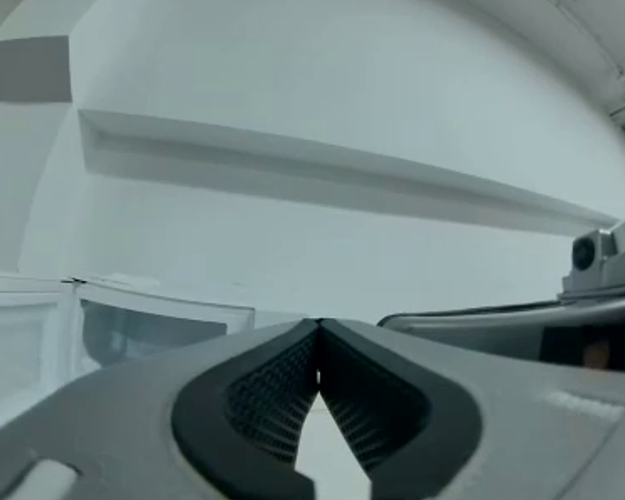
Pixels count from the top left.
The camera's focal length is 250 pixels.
What's the z-distance of the spot at (93, 204) from the camera?
Answer: 686 mm
What's the z-distance of the spot at (299, 159) from the camera?
Answer: 846 mm
What's the z-distance of the spot at (253, 382) from the camera?
Answer: 76 mm
What's the z-distance of the spot at (170, 64) from the camera?
Answer: 630 mm
What's the z-distance of the spot at (432, 285) from the camera?
Answer: 941 mm
What's the z-distance of the spot at (295, 238) from the camera?
Answer: 838 mm
Depth to the spot at (297, 349), please.
Answer: 98 mm
how far between the spot at (253, 382) and the spot at (299, 159)
Answer: 850 mm
